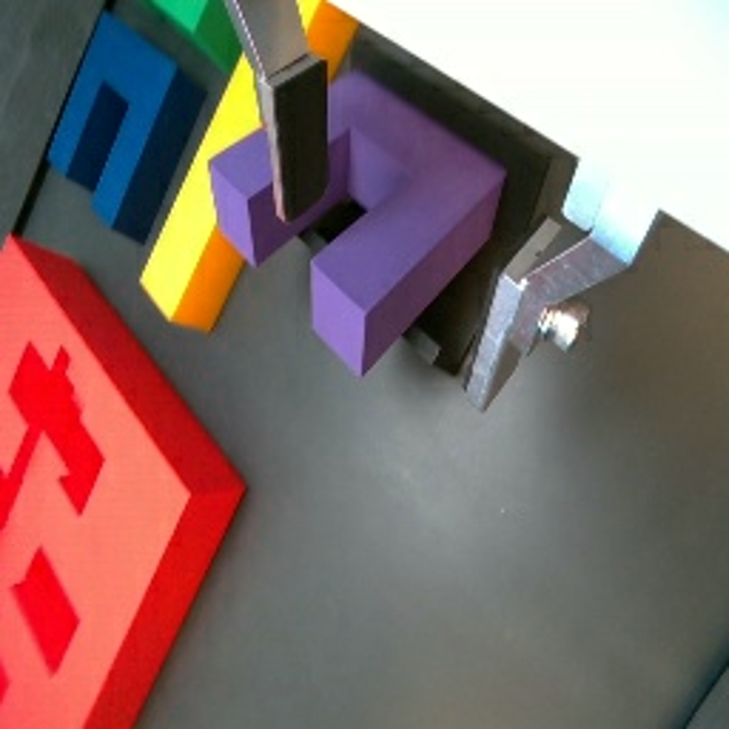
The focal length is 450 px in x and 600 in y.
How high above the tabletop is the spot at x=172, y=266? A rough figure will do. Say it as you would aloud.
Thirty-seven millimetres.
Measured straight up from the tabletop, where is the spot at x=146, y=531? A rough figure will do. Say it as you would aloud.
Fifty-four millimetres.
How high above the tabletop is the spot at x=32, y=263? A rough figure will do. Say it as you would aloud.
Fifty-one millimetres.
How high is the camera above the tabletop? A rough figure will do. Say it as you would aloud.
Two hundred forty-five millimetres.
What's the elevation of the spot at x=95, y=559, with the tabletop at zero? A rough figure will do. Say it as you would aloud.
Fifty-three millimetres.
